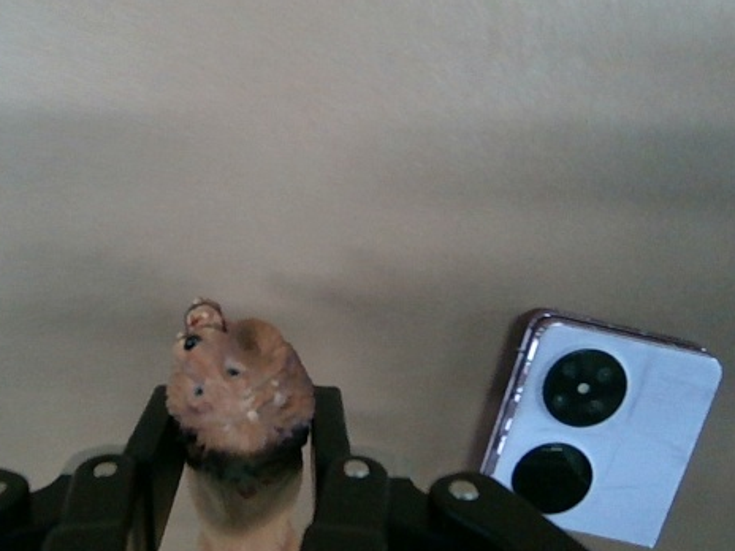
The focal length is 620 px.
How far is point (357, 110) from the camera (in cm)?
22.8
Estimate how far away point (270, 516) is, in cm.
14.6
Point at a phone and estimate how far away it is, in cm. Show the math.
Location: (605, 402)
Edge pixels: (503, 402), (691, 452)
Span in pixels = √((691 − 503)² + (452 − 402)²) = 195 px
Physical span ≈ 7.5 cm
Distance from the camera = focal length × physical span ÷ span in pixels = 620 × 7.5 ÷ 195 = 23.8 cm
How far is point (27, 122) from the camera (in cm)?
23.1
